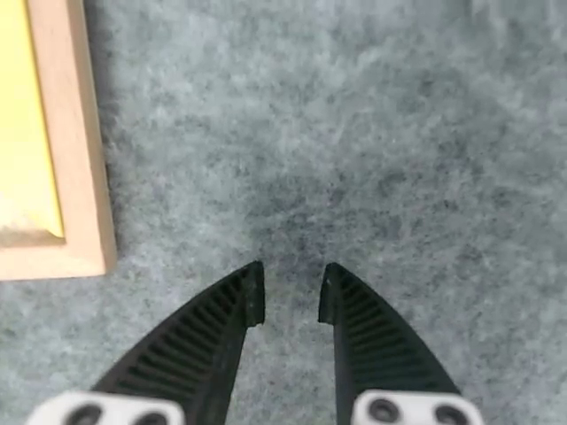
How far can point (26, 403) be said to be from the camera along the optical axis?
13.4 cm

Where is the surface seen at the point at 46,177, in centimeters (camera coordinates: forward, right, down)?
(11.0, -6.8, -1.0)

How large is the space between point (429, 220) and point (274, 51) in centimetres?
6.9

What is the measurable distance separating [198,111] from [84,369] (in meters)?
0.09

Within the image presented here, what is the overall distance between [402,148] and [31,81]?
103mm

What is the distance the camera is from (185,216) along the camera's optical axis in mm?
122

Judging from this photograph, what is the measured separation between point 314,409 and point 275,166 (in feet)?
0.28

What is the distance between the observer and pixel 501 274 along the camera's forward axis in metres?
0.13

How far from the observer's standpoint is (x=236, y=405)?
136 millimetres

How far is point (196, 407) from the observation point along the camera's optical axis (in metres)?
0.08

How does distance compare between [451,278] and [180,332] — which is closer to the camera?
[180,332]

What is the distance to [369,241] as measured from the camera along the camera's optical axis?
125mm

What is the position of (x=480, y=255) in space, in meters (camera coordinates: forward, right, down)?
(0.128, 0.060, 0.013)

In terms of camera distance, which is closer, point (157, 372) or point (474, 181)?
point (157, 372)

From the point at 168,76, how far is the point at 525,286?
0.421ft

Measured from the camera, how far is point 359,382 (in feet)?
0.27

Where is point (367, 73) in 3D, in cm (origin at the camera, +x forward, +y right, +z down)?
(11.4, 2.1, -4.0)

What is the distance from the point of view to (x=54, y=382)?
132mm

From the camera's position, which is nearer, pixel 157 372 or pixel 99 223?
pixel 157 372

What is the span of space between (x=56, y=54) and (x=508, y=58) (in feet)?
0.40

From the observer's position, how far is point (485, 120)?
0.12 m
